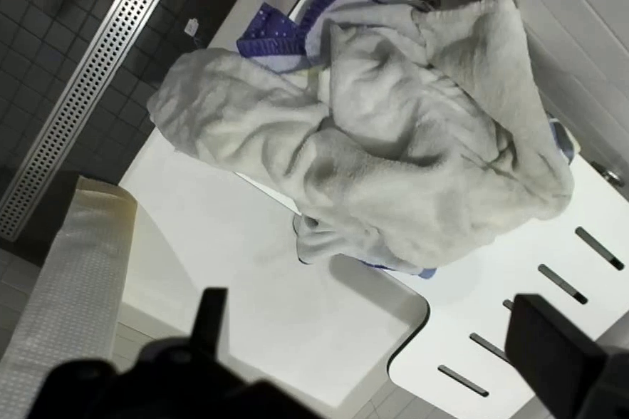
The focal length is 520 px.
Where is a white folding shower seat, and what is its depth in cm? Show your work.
Location: (454, 306)
Edges: (401, 385), (620, 195)
Size in the image = √((620 - 401)² + (385 - 195)²) = 290 px
True size ≈ 53.8 cm
Distance from the camera = focal length · true size / size in the image = 520 · 53.8 / 290 = 96.5 cm
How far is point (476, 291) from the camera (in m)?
0.979
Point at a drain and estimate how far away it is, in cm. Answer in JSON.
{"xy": [72, 117], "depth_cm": 120.6}
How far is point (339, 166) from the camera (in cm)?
62.3
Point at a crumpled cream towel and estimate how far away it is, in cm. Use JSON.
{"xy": [390, 157], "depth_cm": 63.0}
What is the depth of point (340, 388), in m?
1.663
